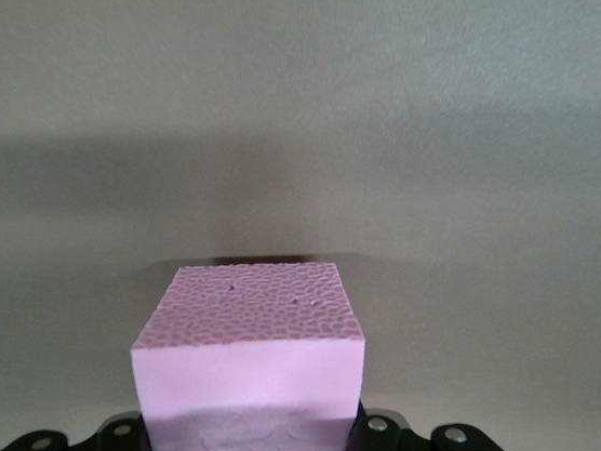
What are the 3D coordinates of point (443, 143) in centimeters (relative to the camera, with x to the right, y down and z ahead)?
(5.7, -3.3, 17.0)

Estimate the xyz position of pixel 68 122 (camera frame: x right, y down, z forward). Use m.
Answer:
(-0.091, -0.040, 0.161)

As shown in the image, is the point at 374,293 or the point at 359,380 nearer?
the point at 359,380

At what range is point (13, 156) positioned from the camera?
164 millimetres

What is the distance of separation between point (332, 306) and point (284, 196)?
0.06 metres

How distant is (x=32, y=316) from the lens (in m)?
0.18

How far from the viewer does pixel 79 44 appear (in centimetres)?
15.6

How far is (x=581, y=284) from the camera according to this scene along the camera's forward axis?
186 mm

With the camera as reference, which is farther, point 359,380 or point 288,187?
point 288,187

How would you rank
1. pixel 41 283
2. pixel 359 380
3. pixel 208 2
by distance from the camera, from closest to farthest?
pixel 359 380 → pixel 208 2 → pixel 41 283

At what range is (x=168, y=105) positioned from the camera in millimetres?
161

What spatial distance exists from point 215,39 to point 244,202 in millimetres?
63

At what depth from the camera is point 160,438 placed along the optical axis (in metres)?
0.11

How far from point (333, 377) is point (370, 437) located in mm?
19

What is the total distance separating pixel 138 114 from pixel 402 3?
0.11m

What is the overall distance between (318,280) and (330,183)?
0.05 m

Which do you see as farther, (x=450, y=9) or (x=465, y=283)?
(x=465, y=283)

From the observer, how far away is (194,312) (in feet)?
0.39

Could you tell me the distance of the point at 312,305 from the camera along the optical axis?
12.3cm

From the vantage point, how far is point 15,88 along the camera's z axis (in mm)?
159

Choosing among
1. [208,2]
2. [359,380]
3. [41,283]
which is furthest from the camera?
[41,283]

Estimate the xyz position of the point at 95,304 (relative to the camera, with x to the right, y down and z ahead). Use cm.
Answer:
(-8.9, 3.4, 17.7)

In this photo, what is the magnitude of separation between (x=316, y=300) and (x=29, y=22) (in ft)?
0.48
